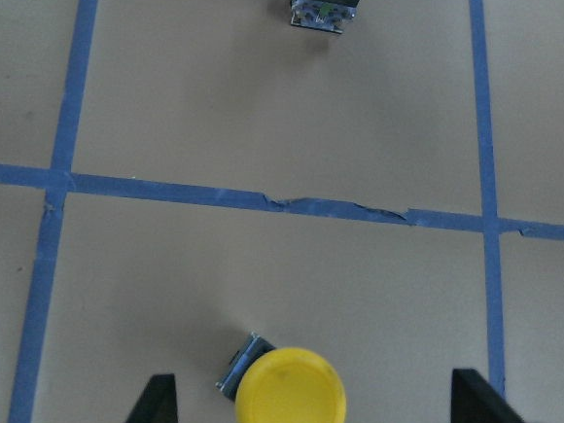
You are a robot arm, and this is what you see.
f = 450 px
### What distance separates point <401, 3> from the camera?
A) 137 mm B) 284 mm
B

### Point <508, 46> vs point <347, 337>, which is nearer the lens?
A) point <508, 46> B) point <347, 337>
B

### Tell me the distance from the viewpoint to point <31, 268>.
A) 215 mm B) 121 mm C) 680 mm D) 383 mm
A

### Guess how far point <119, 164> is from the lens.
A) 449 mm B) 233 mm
B

